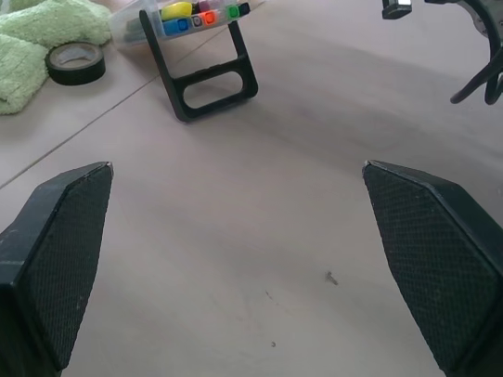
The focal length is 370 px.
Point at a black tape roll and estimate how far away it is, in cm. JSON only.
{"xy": [74, 63], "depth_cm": 32.6}
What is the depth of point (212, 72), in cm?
29.9
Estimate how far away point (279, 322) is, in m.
0.186
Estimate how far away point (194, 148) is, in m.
0.276
